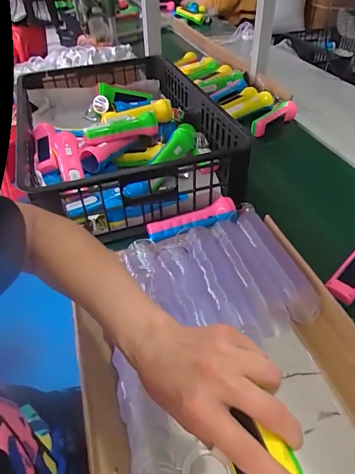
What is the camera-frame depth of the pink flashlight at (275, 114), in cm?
93.1
